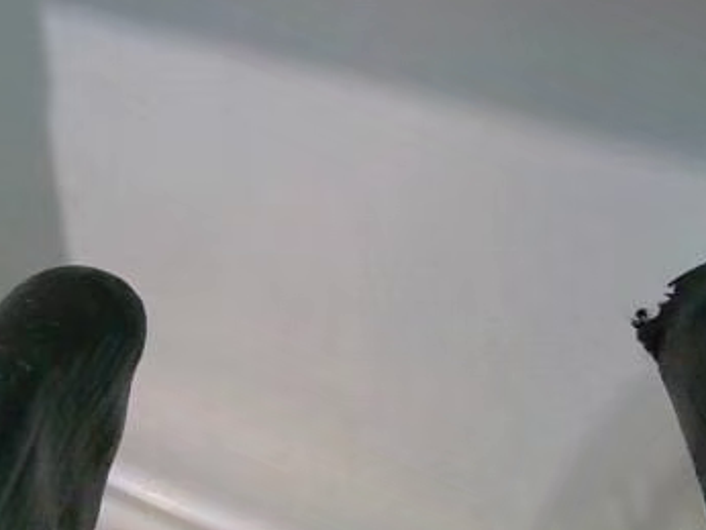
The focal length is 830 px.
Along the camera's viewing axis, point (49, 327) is 7.9 cm out.
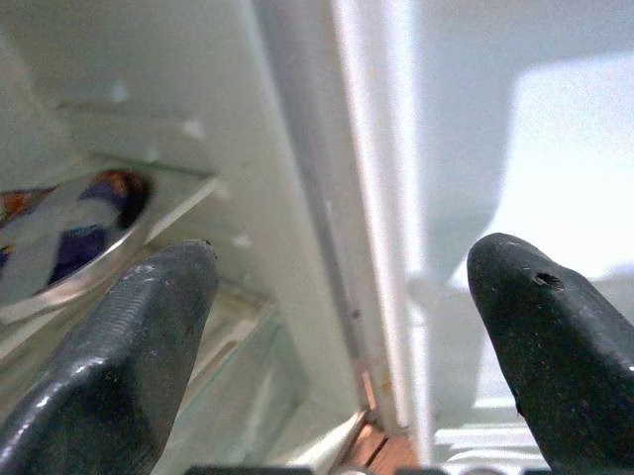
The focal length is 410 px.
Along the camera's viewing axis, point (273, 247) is 38.1 cm out.
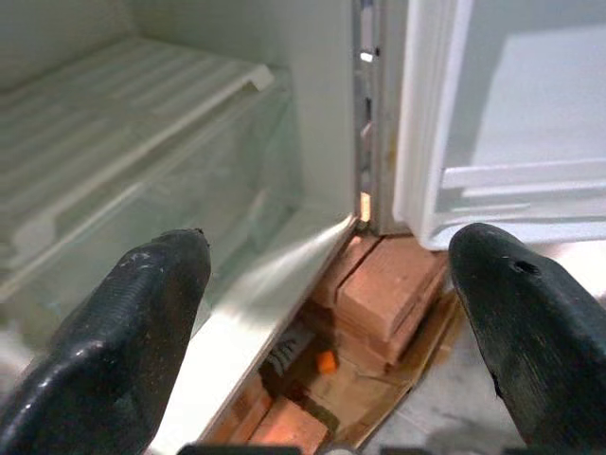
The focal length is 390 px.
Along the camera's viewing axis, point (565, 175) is 43.5 cm out.
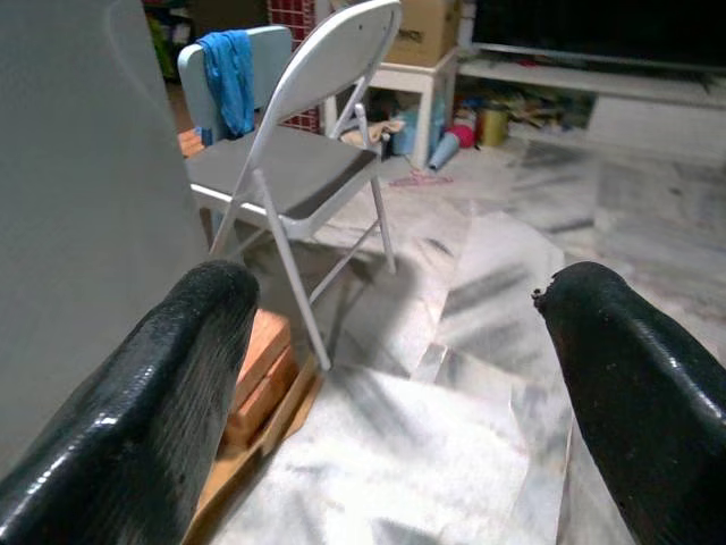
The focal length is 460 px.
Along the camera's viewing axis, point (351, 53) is 85.1 cm out.
